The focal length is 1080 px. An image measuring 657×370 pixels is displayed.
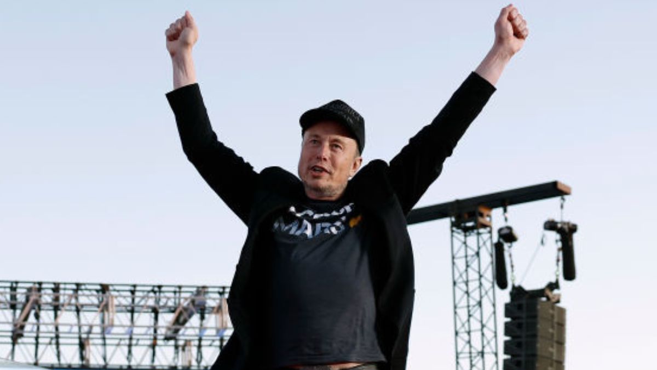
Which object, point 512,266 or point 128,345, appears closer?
point 512,266

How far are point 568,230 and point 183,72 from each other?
20.8 metres

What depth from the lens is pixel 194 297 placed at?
37.2 metres

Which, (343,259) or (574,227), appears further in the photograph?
(574,227)

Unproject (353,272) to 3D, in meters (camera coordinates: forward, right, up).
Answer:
(2.80, 0.06, -0.23)

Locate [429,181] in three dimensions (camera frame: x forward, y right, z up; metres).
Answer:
(3.07, 0.29, 0.01)

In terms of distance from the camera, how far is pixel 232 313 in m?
2.85

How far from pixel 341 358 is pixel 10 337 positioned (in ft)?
117

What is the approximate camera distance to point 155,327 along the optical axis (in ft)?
120

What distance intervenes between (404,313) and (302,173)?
48 centimetres

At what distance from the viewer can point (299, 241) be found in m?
2.87

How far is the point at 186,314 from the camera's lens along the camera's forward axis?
123ft

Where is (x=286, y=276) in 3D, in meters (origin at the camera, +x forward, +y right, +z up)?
(2.80, -0.11, -0.24)

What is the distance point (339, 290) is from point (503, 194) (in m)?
23.1

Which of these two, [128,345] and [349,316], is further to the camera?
[128,345]

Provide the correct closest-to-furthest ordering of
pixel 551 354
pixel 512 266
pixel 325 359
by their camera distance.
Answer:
1. pixel 325 359
2. pixel 551 354
3. pixel 512 266

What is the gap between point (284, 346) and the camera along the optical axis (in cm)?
274

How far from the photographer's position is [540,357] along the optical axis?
19.6m

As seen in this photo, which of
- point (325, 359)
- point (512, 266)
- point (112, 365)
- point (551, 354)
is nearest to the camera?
point (325, 359)

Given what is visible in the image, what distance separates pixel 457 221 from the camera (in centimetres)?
2689

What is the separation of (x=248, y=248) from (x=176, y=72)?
60 cm

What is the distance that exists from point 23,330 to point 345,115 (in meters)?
35.3

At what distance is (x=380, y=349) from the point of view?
2.79m
